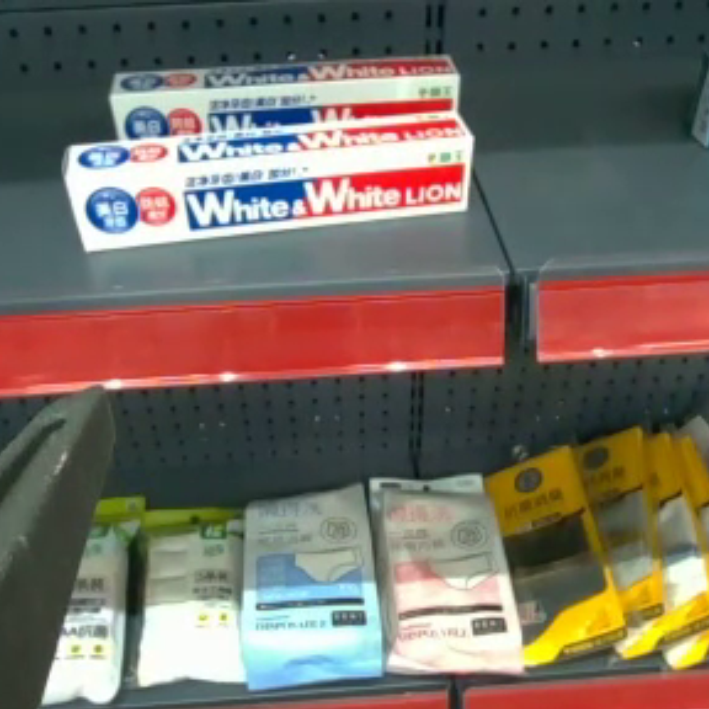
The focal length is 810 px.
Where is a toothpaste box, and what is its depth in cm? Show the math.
Pixel: (262, 97)
Edges: (111, 107), (458, 83)
Size in pixels = √((458 - 111)² + (107 - 83)²) = 348 px
True size ≈ 20.6 cm
Depth = focal length × true size / size in pixels = 810 × 20.6 / 348 = 47.9 cm
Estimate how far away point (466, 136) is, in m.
0.416
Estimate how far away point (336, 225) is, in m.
0.432
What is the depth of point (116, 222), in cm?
41.1
